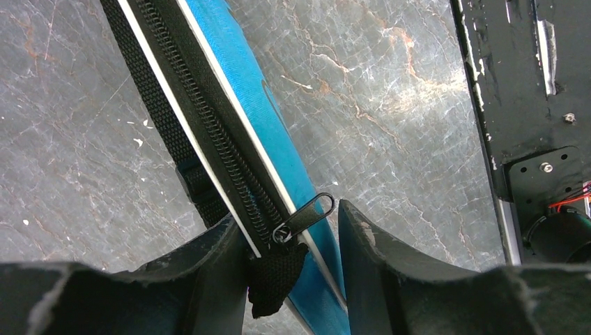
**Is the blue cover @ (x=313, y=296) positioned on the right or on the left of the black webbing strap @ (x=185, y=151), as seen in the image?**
right

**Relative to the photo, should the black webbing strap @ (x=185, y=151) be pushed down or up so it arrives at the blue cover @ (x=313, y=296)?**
down

